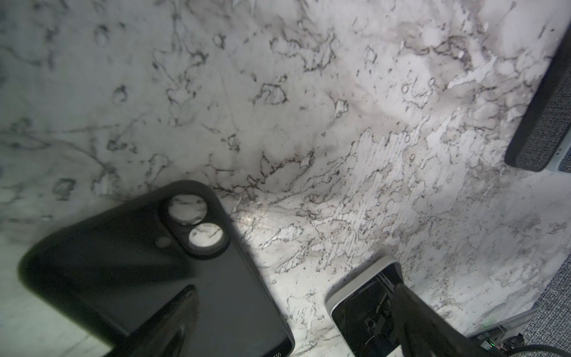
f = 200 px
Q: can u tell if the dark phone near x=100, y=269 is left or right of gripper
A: Left.
